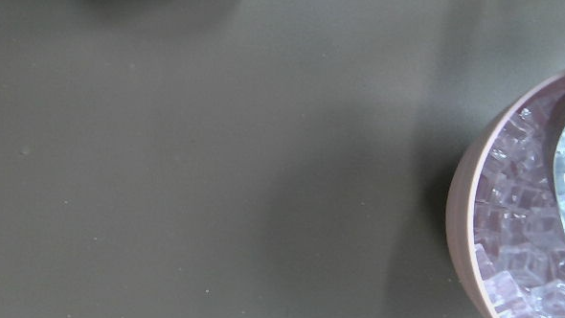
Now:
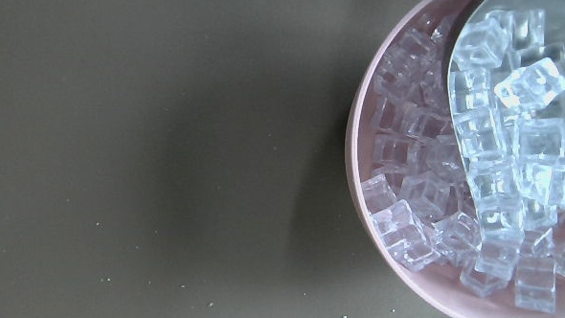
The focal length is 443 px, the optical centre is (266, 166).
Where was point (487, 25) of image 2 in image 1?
out of view
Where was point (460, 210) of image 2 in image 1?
[555, 276]
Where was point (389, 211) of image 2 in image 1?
[492, 282]
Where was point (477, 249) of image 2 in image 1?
out of view
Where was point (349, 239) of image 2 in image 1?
[440, 302]
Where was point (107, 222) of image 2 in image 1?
[216, 289]
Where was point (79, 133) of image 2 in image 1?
[190, 206]
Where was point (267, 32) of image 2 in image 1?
[358, 108]
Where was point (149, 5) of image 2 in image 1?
[251, 87]
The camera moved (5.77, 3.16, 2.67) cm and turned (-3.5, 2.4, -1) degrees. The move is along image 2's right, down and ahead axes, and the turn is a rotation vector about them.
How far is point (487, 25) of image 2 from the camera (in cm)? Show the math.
Match in image 1: out of view, so can't triangulate
Depth by eye: about 23.9 cm
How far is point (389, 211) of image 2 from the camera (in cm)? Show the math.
Match in image 1: (492, 282)
Lens distortion: small
Corrected for the turn = (492, 282) rotated by (3.5, -2.4, 1) degrees = (464, 255)
Shift in x = 464 - 389 = 75 px
Pixels from centre = 464 - 266 = 198 px
Depth = (focal length * move right - pixels from centre * move ahead) / shift = (443 * 5.77 - 198 * 2.67) / 75 = (2556.11 - 528.66) / 75 = 2027.45 / 75 = 27.0 cm
